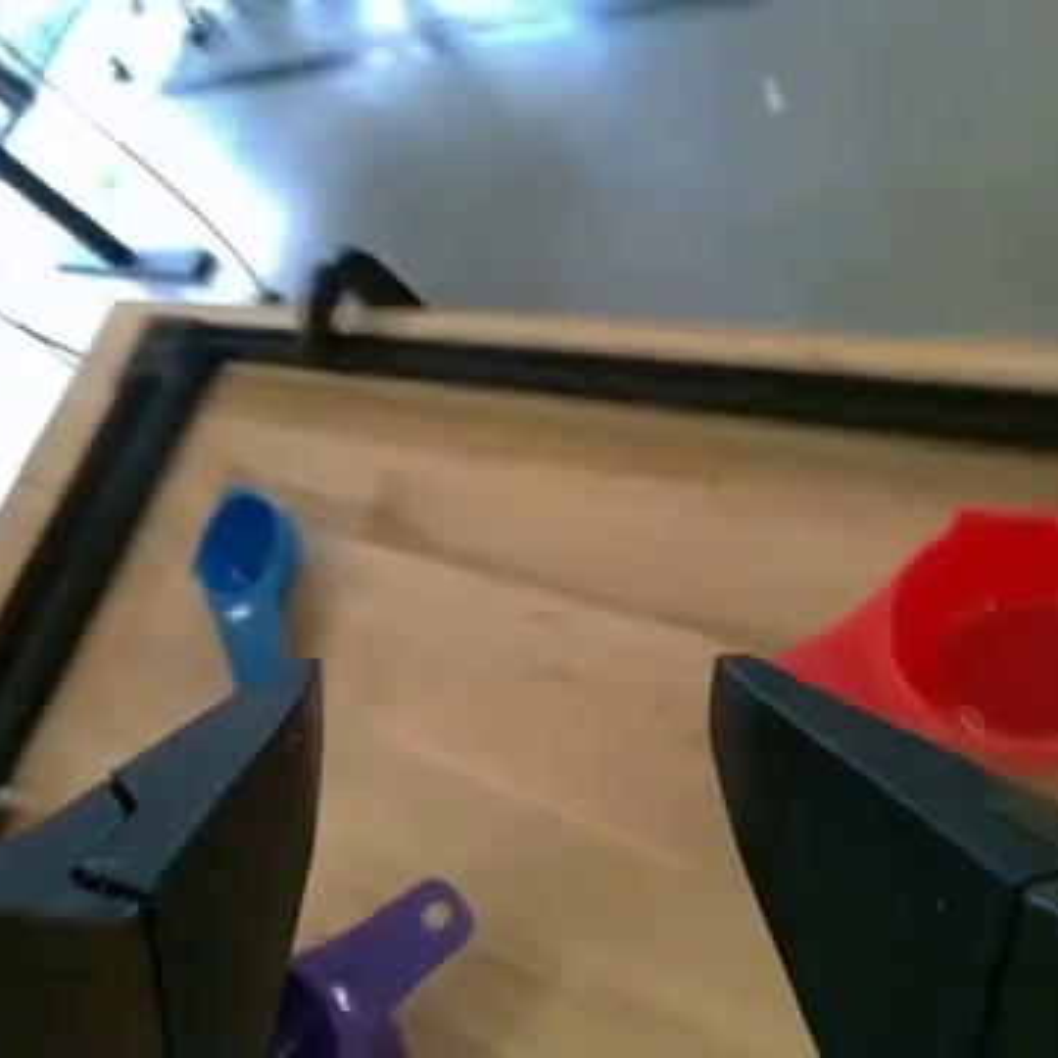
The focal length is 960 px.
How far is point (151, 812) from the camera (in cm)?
6.8
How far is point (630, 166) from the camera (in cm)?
167.6
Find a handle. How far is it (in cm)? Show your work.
Pixel: (377, 959)
Endpoints: (369, 917), (413, 990)
Apparent size = √((413 − 369)² + (990 − 917)²) = 85 px
Real size ≈ 3.1 cm
Distance = focal length × real size ÷ apparent size = 960 × 3.1 ÷ 85 = 35.0 cm
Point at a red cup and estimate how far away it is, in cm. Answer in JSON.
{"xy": [1003, 650], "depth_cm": 31.8}
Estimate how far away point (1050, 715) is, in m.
0.306
